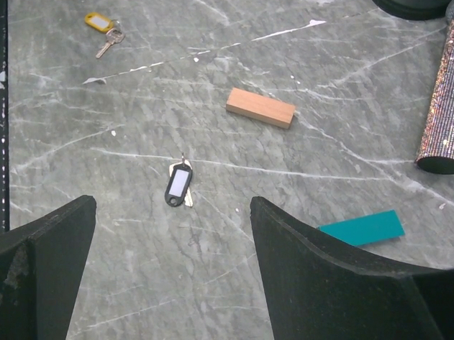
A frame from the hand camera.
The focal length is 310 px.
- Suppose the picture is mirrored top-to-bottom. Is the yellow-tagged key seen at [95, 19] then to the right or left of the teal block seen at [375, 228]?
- left
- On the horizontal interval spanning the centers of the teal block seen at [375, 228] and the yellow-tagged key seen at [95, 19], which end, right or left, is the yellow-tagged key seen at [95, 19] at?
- left
